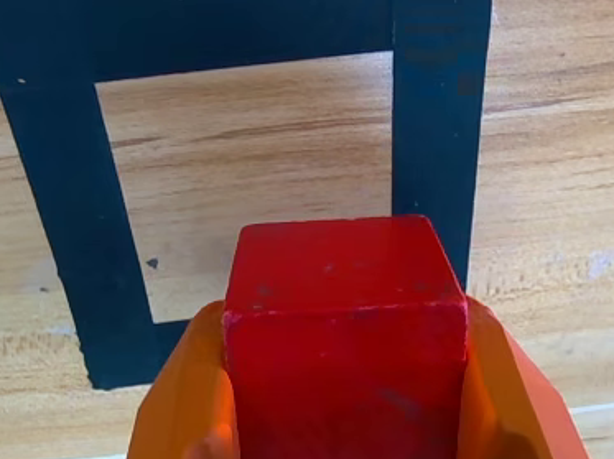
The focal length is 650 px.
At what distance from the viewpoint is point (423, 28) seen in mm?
136

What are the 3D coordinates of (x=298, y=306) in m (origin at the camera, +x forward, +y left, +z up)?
(0.104, 0.001, -0.013)

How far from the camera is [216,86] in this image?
0.454ft

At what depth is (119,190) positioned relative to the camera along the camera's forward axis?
0.484ft

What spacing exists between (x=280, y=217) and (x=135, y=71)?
0.046 m

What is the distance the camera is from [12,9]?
12.8 centimetres

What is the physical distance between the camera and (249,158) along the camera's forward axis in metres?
0.147

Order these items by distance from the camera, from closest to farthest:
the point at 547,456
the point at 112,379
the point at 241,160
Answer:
the point at 547,456
the point at 241,160
the point at 112,379

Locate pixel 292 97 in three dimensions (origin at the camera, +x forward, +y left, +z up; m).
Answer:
(0.141, 0.003, 0.028)

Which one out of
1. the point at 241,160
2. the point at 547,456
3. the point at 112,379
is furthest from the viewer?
the point at 112,379

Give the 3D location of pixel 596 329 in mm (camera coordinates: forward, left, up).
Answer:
(179, -81, -28)

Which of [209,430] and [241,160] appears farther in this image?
[241,160]

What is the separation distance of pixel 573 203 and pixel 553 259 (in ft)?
0.052

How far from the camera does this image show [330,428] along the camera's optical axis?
11.2cm

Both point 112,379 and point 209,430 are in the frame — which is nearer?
point 209,430

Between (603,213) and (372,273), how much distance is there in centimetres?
8.0

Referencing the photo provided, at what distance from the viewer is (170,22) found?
132 millimetres

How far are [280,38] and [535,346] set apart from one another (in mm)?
109

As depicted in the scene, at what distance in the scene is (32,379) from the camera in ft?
0.561

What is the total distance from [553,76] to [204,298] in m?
0.096

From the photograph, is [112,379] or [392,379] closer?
[392,379]

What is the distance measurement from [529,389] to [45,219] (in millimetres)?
111

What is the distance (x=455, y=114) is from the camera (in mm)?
146
